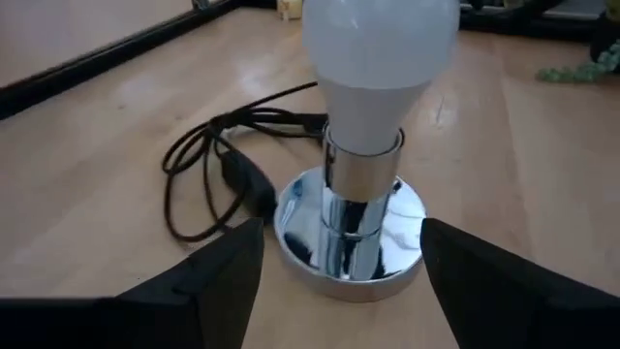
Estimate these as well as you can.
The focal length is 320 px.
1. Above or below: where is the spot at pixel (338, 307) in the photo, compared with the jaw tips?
below
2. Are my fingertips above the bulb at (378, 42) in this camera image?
no
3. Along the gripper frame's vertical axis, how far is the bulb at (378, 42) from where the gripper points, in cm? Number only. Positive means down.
-6.1
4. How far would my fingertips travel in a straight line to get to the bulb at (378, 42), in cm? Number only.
6.3
